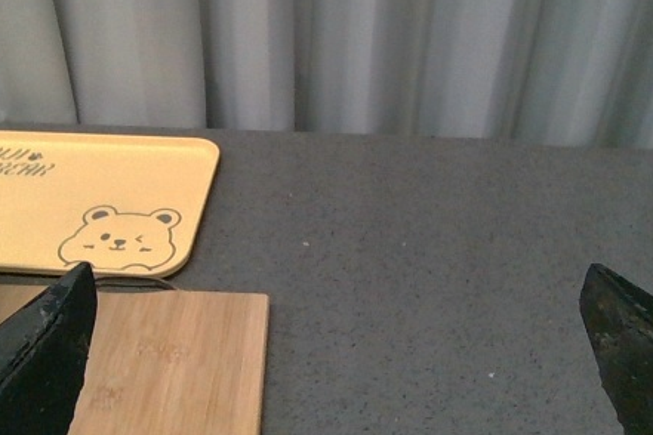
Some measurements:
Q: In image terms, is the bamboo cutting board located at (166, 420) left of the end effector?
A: yes
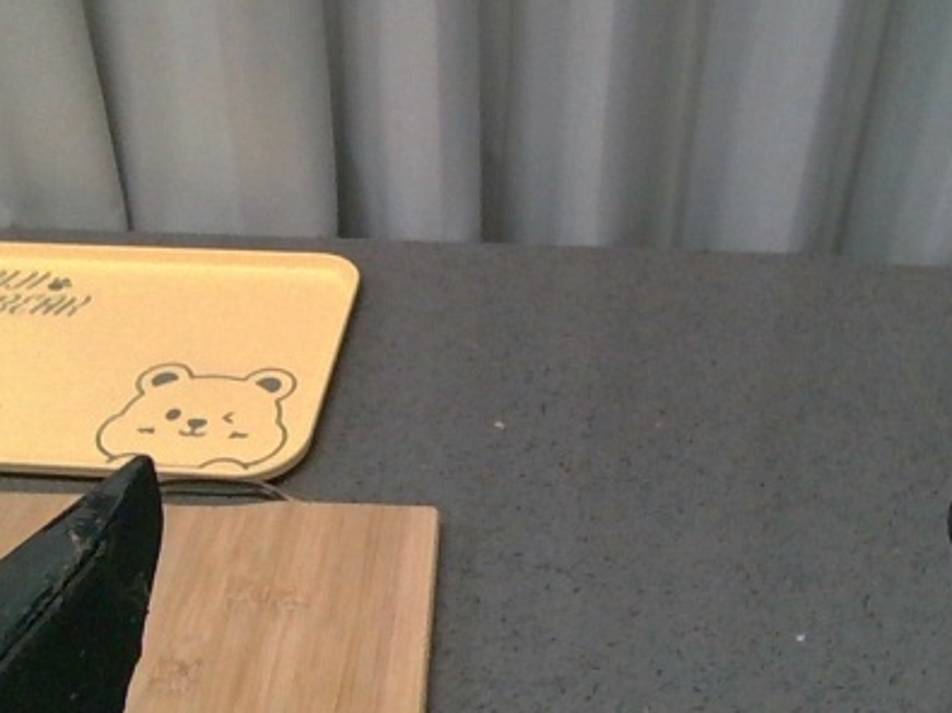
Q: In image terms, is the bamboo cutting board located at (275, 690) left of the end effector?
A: yes
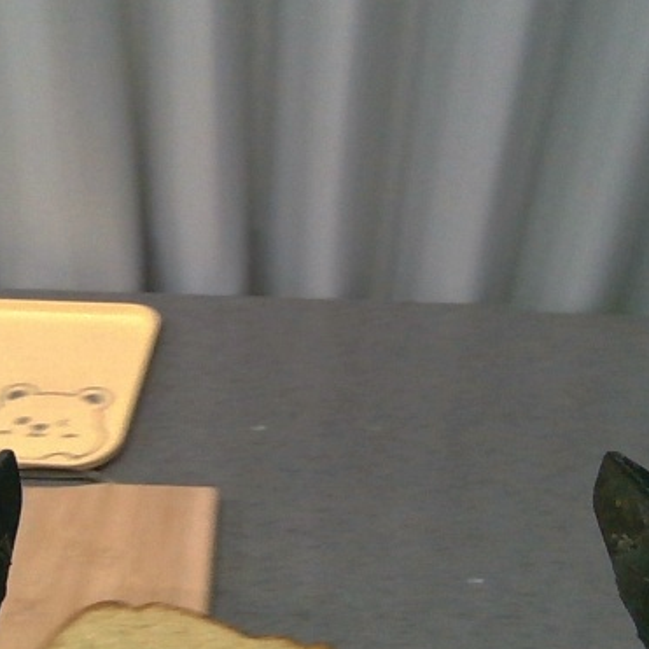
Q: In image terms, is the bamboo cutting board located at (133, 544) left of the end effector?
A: yes
